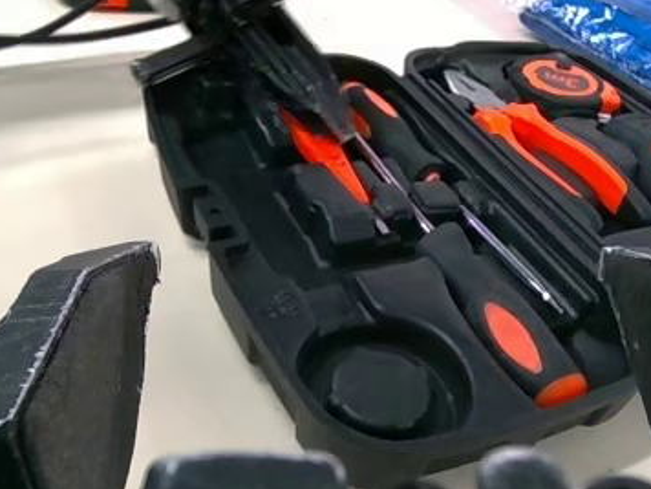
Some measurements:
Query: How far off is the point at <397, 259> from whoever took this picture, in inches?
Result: 11.9 inches
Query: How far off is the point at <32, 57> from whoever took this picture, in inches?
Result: 15.6 inches
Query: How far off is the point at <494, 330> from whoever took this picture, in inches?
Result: 10.2 inches
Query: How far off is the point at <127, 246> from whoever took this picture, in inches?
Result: 3.8 inches
